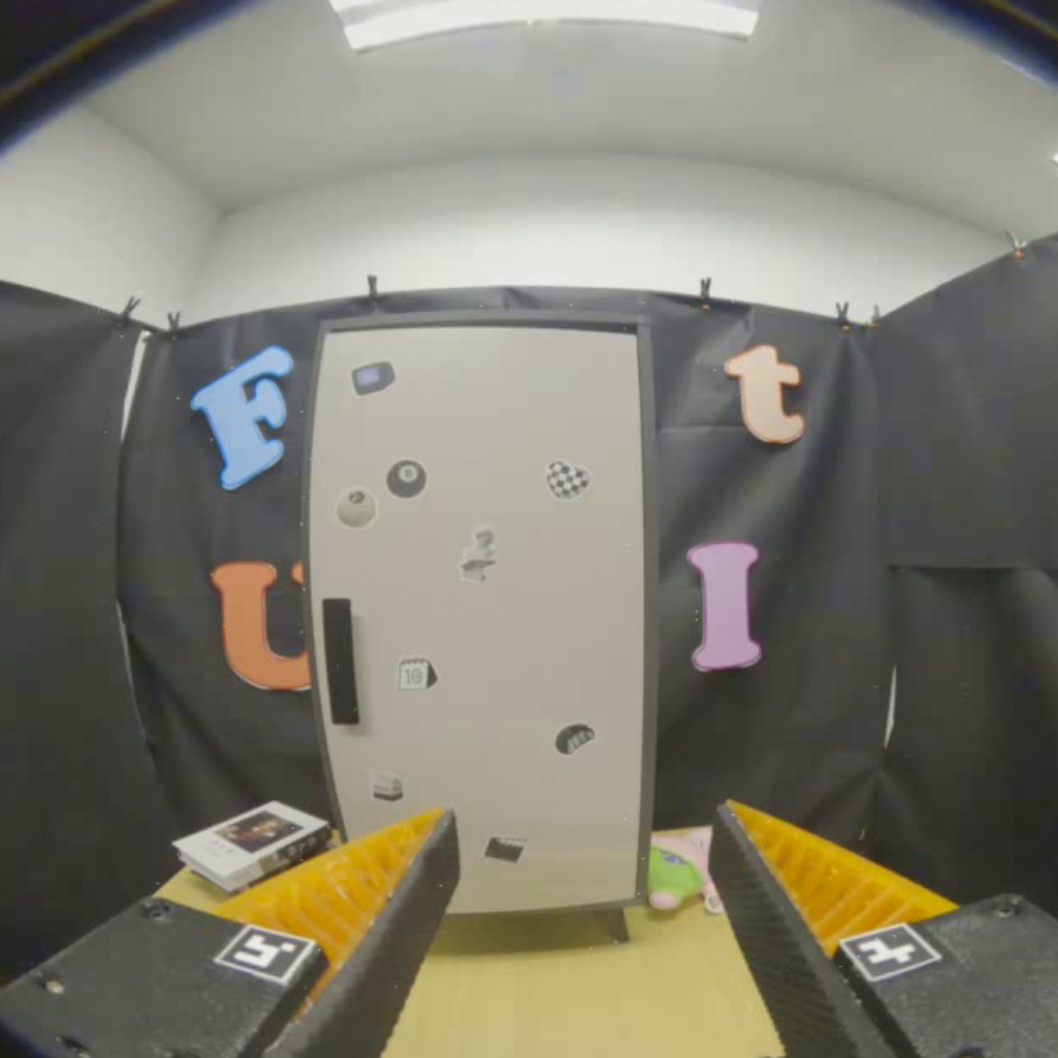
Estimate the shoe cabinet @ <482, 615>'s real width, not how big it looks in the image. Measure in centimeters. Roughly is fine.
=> 38 centimeters
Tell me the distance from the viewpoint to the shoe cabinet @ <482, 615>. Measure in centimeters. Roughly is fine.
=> 58 centimeters
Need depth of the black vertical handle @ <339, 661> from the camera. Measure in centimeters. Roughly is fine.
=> 56 centimeters
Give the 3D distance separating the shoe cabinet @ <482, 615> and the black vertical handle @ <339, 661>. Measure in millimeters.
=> 171 millimeters
